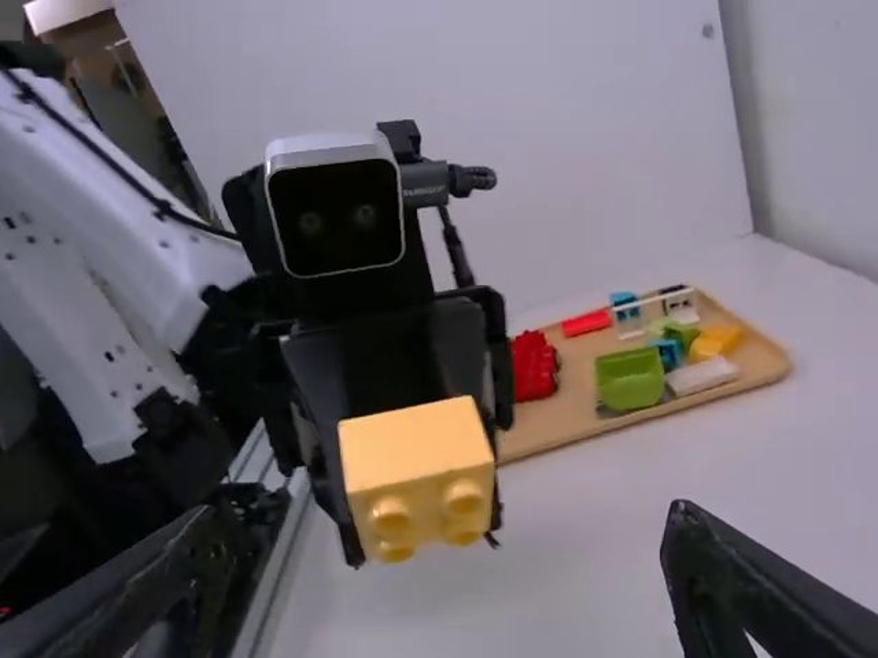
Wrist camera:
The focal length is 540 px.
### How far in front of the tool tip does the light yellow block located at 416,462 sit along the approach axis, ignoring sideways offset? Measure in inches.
0.9 in more.

